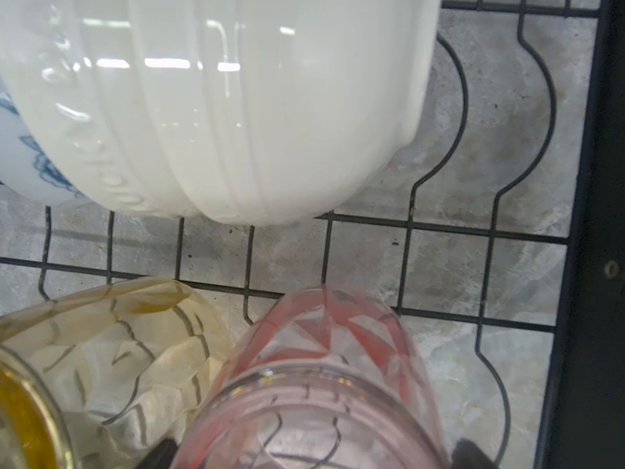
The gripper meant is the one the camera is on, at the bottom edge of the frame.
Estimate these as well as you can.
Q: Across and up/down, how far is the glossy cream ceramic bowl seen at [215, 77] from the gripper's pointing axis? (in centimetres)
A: Left: 2.0 cm and up: 8.6 cm.
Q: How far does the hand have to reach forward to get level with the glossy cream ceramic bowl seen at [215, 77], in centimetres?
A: 2.2 cm.
